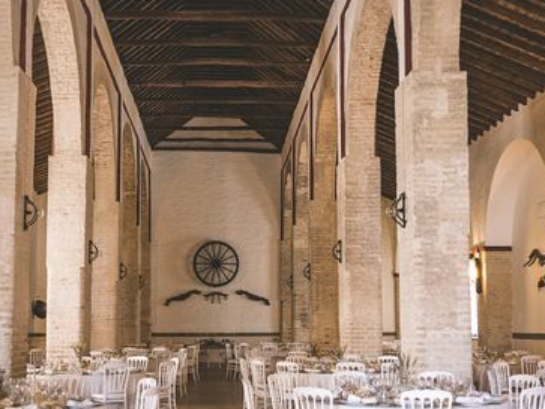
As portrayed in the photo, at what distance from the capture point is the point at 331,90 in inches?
571

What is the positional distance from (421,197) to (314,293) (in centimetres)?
760

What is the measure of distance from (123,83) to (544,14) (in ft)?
29.8

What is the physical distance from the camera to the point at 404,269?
863 cm

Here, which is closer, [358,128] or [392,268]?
[358,128]

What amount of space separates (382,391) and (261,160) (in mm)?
16899

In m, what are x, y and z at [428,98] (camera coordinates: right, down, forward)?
(1.59, -1.07, 8.48)

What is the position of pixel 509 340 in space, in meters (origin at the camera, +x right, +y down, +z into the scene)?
(4.40, 2.53, 15.41)

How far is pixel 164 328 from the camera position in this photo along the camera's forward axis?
74.3ft

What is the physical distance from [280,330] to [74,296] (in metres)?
11.8

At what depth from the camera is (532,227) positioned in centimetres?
1554

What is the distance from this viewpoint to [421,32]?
8493 millimetres

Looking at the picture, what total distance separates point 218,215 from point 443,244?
1517cm

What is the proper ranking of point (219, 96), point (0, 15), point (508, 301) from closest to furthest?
point (0, 15)
point (508, 301)
point (219, 96)

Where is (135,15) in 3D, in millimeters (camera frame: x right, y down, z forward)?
(-2308, -3178, 13925)

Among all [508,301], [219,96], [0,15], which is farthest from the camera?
[219,96]

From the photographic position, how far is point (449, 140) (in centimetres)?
843

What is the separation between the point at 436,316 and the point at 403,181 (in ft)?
4.84

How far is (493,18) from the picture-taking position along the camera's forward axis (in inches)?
448

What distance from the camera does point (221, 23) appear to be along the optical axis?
17396mm

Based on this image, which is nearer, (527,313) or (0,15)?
(0,15)

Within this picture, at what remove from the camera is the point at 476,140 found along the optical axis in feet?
54.8

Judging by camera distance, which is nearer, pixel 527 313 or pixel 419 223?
pixel 419 223
